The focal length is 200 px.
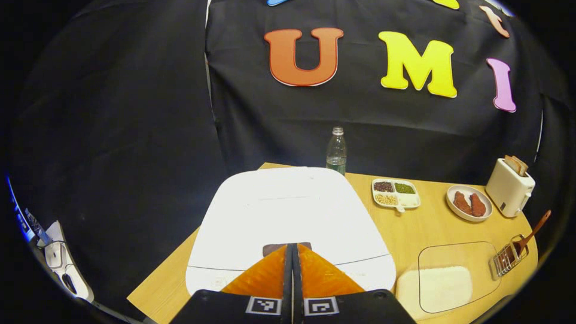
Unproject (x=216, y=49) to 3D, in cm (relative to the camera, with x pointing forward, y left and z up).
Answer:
(67.1, 32.8, 56.8)

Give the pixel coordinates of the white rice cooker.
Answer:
(283, 215)

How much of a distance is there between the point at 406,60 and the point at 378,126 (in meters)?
0.34

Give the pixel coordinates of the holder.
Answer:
(507,257)

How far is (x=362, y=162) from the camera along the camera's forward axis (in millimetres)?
754

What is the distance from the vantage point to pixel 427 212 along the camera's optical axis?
435 mm

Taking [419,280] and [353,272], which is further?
[419,280]

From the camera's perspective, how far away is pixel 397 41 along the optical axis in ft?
1.65

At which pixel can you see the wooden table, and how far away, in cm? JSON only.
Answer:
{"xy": [426, 227], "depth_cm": 38.3}

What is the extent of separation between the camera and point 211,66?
2.343ft

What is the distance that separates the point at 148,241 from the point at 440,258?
3.388 feet

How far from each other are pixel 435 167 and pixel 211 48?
116.9 cm

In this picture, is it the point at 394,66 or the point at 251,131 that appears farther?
the point at 251,131

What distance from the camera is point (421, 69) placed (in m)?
0.52

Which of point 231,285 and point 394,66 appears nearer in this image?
point 231,285

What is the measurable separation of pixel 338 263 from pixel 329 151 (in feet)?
1.40

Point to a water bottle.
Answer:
(336,151)

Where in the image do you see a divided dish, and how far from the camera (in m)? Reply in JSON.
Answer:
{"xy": [395, 193], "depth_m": 0.528}

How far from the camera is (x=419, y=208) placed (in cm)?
45.8

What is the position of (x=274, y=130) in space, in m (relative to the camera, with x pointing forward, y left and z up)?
(0.790, 0.059, 0.148)

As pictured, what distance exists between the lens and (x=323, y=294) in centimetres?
7.5

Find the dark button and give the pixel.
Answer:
[277,245]

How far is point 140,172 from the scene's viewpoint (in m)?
0.57
